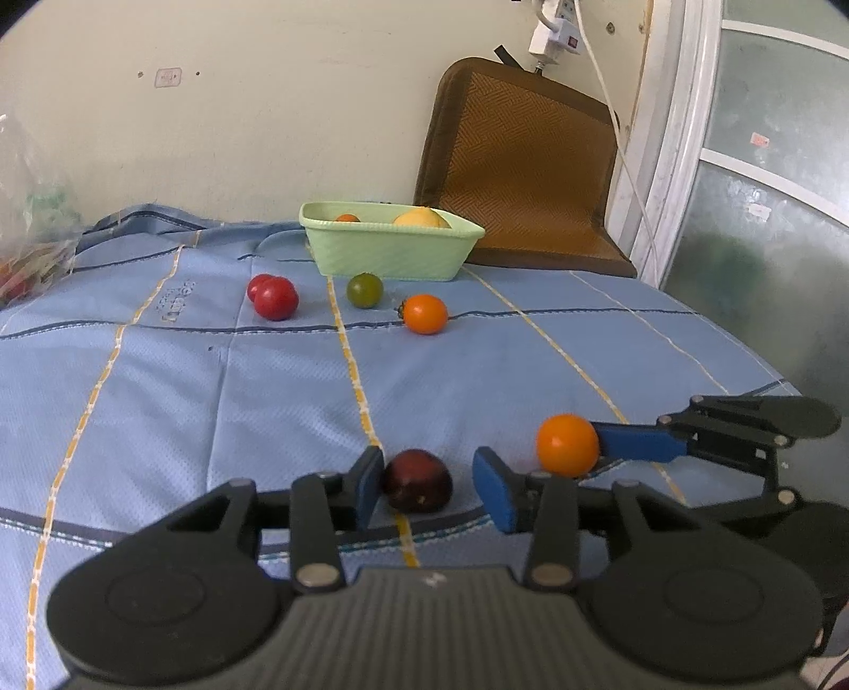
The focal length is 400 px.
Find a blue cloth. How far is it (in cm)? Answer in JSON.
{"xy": [146, 386], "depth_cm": 17.2}
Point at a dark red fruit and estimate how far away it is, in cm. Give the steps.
Pixel: (417, 480)
Edge pixels: (417, 449), (417, 512)
Size in pixels = 512 − 449 = 63 px
Physical size ≈ 2.4 cm
Depth = focal length × physical size ÷ size in pixels = 400 × 2.4 ÷ 63 = 15.2 cm
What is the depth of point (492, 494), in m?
0.12
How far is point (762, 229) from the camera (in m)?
0.42
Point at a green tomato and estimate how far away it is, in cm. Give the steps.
Pixel: (364, 291)
Edge pixels: (346, 290), (382, 290)
Size in pixels = 382 − 346 = 36 px
Physical size ≈ 2.7 cm
Depth = focal length × physical size ÷ size in pixels = 400 × 2.7 ÷ 36 = 30.0 cm
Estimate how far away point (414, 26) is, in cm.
36.4
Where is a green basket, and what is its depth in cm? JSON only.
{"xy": [372, 245], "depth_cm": 31.8}
